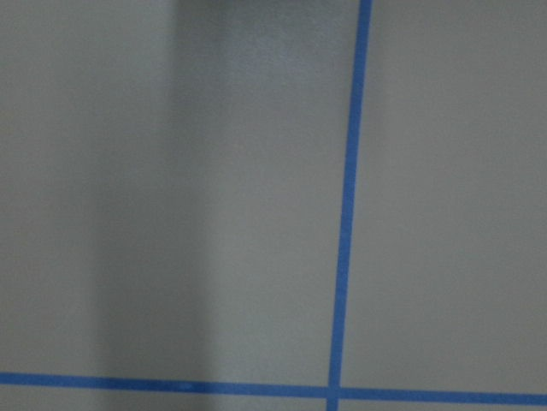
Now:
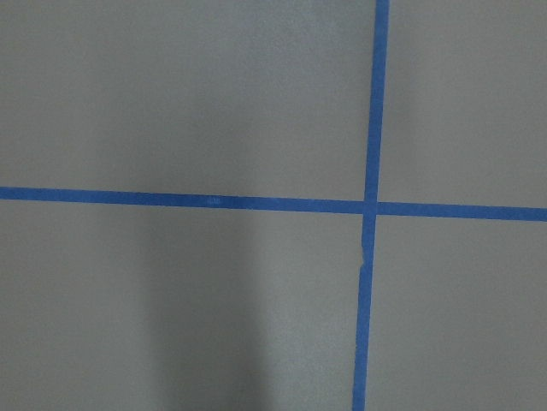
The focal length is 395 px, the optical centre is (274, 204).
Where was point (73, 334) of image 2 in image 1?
out of view
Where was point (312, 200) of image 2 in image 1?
[278, 386]
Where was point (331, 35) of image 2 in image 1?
[299, 233]
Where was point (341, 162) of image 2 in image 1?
[306, 349]
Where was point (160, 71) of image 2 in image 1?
[134, 261]
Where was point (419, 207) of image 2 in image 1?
[377, 392]
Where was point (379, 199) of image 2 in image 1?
[342, 385]
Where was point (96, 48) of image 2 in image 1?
[71, 237]
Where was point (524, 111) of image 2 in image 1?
[471, 305]
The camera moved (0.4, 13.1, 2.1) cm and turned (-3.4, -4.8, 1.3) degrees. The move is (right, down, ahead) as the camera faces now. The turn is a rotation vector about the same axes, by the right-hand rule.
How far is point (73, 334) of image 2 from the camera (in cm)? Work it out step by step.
In image 1: out of view, so can't triangulate
Estimated depth ≈ 32.0 cm
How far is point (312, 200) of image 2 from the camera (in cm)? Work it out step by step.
In image 1: (278, 386)
Lens distortion: small
With the camera's turn undone = (278, 386) rotated by (3.4, 4.8, -1.3) degrees = (314, 359)
Disparity in y = 359 − 200 = 159 px
Pixels from centre = 359 − 204 = 155 px
Depth = (focal length × move down − pixels from centre × move ahead) ÷ disparity = (395 × 13.1 − 155 × 2.1) ÷ 159 = (5174.5 − 325.5) ÷ 159 = 4849 ÷ 159 = 30.5 cm
